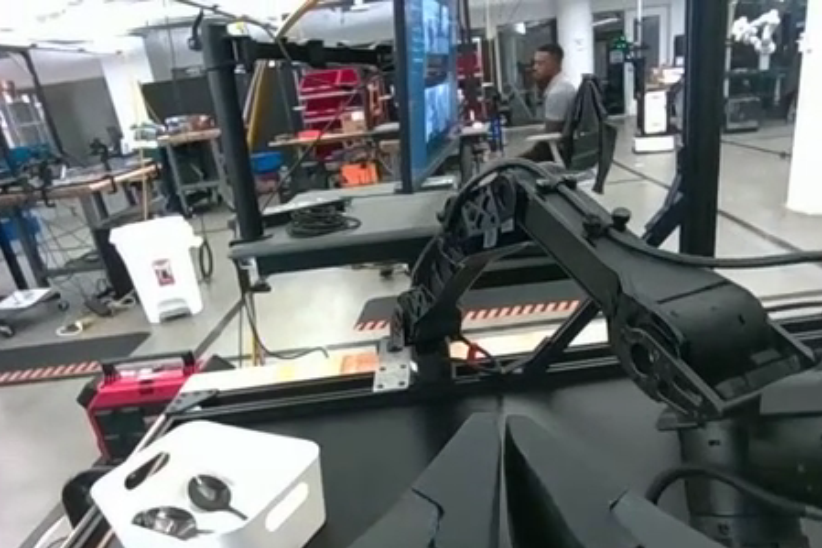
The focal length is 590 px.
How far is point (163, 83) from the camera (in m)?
4.71
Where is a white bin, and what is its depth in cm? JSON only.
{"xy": [158, 241], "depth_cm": 346.1}
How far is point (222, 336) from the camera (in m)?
3.31
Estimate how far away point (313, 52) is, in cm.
117.3
